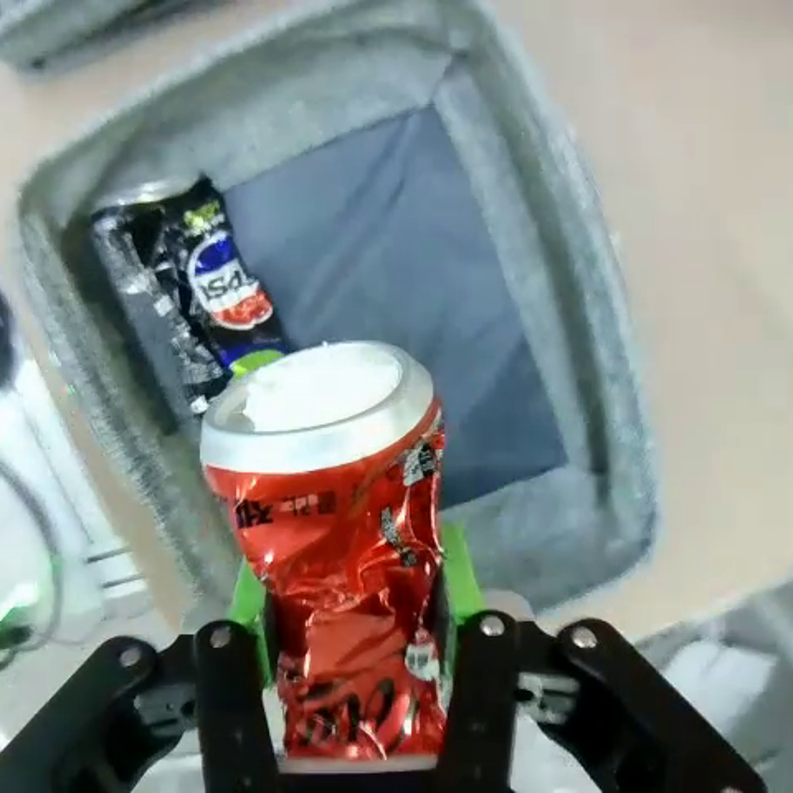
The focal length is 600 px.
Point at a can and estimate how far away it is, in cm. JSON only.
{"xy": [322, 446], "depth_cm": 11.6}
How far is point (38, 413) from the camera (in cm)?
48.1
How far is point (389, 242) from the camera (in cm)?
28.8
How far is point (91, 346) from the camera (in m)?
0.25
